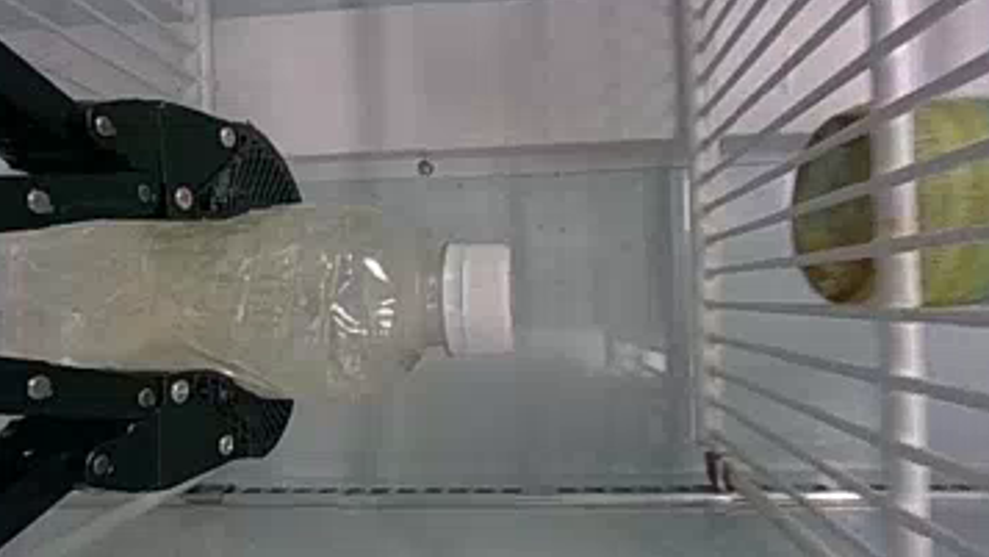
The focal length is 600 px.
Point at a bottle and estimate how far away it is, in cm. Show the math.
Location: (297, 297)
Edge pixels: (247, 387), (256, 215)
Apparent size = √((256 − 247)² + (387 − 215)²) = 172 px
Actual size ≈ 4.3 cm
Distance from the camera = focal length × actual size ÷ apparent size = 600 × 4.3 ÷ 172 = 15.0 cm
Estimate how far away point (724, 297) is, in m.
0.342
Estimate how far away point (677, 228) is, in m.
0.353
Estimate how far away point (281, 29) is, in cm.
34.8
